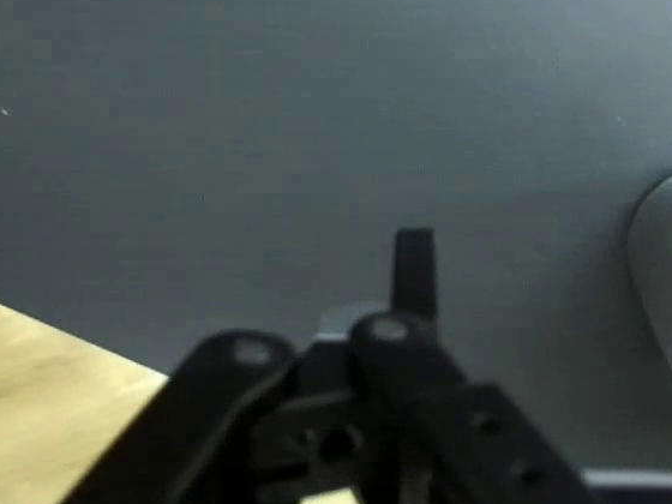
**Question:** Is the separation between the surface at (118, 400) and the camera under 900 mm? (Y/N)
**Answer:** N.

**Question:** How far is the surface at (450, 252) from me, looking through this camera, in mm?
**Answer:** 538 mm.

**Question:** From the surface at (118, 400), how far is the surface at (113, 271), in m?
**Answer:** 1.010 m.

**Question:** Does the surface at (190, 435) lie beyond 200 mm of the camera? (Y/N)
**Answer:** N.

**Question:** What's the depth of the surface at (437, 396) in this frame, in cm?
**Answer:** 10.3 cm.

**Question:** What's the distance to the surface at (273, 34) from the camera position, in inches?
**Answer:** 20.2 in.

